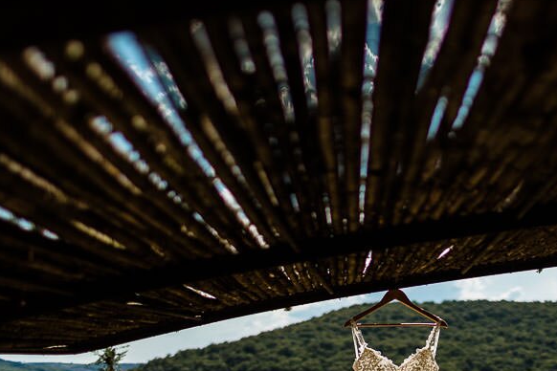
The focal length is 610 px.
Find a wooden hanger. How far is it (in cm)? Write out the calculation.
Position in the image: (404, 302)
Opposite edges: (346, 320), (443, 318)
Size in the image = sqrt((443 - 346)^2 + (320 - 318)^2) = 97 px
Physical size ≈ 43.5 cm
Distance = focal length * physical size / size in the image = 610 * 43.5 / 97 = 273.6 cm
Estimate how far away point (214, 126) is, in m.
1.265
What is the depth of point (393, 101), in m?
1.271
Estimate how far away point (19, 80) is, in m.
1.077
